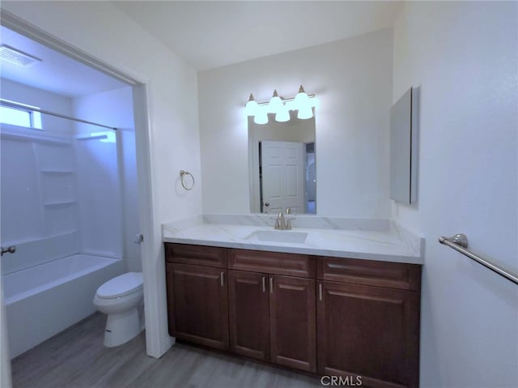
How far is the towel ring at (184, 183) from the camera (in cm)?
197.3
